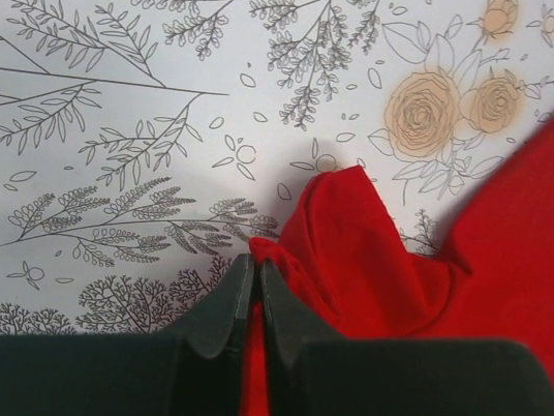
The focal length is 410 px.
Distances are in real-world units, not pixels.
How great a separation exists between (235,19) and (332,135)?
0.062m

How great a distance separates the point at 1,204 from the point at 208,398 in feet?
0.450

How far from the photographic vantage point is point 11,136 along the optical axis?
0.140m

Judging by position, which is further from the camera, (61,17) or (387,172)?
(387,172)

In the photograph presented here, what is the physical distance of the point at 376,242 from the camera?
0.176 metres

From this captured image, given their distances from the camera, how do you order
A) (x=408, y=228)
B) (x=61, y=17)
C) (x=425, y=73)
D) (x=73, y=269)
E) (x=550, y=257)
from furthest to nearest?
(x=550, y=257) → (x=408, y=228) → (x=425, y=73) → (x=73, y=269) → (x=61, y=17)

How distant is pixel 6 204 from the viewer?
146mm

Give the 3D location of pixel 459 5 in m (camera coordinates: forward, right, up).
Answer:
(0.180, 0.079, 0.088)

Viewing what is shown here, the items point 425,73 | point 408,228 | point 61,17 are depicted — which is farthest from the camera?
point 408,228

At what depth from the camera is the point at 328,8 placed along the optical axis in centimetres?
16.3

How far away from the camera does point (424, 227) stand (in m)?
0.208

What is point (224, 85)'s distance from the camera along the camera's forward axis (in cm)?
15.9

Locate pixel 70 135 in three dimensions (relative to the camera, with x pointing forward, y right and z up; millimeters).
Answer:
(146, -76, 27)

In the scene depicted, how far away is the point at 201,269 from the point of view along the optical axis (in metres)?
0.177

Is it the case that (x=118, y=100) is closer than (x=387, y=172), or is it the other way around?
(x=118, y=100)

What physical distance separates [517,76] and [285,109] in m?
0.119

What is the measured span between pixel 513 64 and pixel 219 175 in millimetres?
150

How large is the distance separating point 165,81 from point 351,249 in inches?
4.13

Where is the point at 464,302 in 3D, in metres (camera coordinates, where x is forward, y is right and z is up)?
(0.220, 0.100, -0.051)

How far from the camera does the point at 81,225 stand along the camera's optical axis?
156 mm

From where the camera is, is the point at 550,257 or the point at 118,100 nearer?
the point at 118,100

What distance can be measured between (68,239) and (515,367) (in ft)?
0.526

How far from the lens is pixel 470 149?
0.204 meters
